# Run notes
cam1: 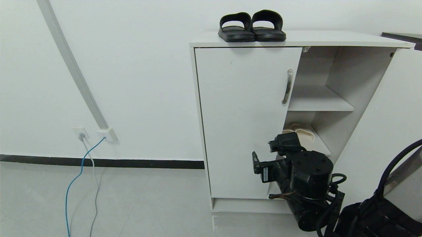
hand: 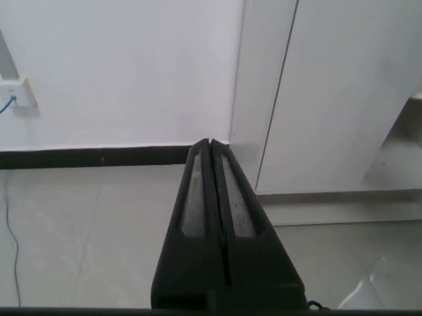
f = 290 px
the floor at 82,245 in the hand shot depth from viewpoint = 64 cm
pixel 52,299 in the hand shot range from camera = 55 cm
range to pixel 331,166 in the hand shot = 60 cm
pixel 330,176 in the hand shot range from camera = 62 cm
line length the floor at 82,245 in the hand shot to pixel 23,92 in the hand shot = 38 cm
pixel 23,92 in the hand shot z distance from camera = 63 cm
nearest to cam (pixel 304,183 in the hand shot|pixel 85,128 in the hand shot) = pixel 304,183 in the hand shot
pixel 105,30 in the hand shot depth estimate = 60 cm
